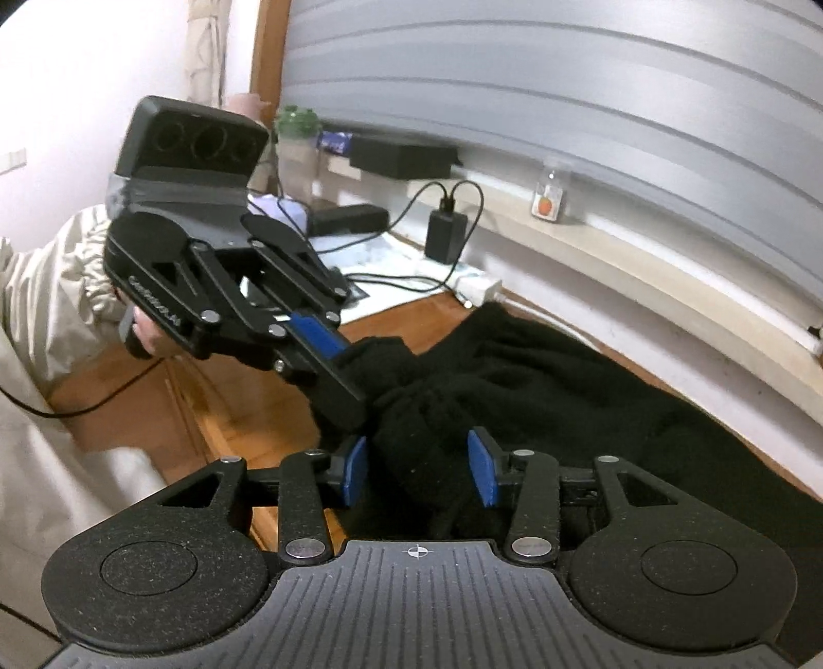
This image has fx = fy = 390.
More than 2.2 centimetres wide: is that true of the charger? yes
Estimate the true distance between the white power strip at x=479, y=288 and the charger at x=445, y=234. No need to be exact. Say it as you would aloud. eight centimetres
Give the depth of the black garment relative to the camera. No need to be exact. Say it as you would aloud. thirty-three centimetres
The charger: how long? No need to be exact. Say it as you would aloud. nine centimetres
